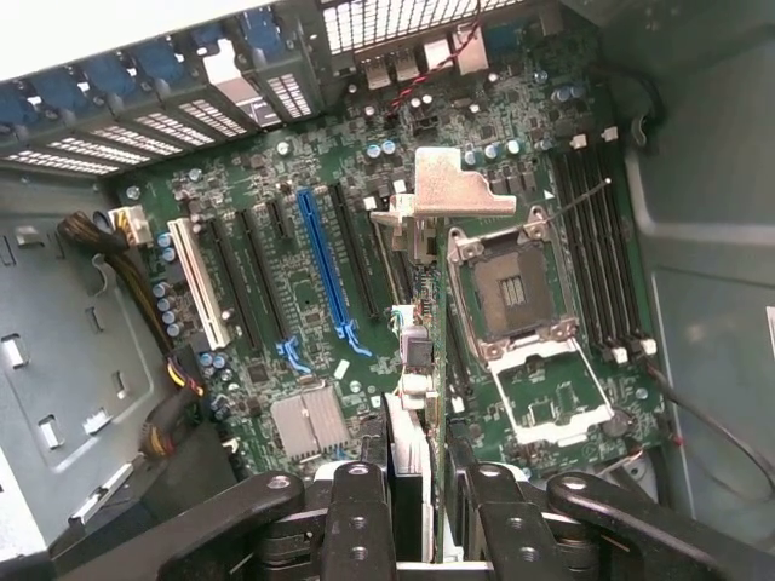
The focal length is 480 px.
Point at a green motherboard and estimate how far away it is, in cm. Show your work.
Pixel: (515, 115)
Edge pixels: (170, 331), (631, 225)
Size in the image = sqrt((631 - 170)^2 + (331 - 225)^2) = 473 px
Actual size ≈ 31.5 cm
Distance = focal length * actual size / size in the image = 480 * 31.5 / 473 = 32.0 cm
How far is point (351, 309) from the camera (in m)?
0.320
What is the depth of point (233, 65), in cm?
19.5
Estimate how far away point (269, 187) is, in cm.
30.6
